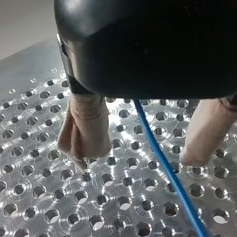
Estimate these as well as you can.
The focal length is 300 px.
is the spot at (x=23, y=65) more distant from the lens than the spot at (x=7, y=141)
Answer yes or no.
yes
is the spot at (x=14, y=164) more distant from the lens than the spot at (x=37, y=60)
Answer yes or no.
no
is the spot at (x=163, y=140) more distant from the lens than the spot at (x=137, y=224)
Answer yes or no.
yes
Tell me the distance from the camera to the spot at (x=62, y=157). Report lengths in m. Round it.
0.21 m
So how far is the spot at (x=7, y=141) from the spot at (x=163, y=140)? Report lengths in m. Round it.
0.12 m
Distance between the spot at (x=137, y=224) and the spot at (x=37, y=60) please
Report lengths in m. Round it.
0.18 m
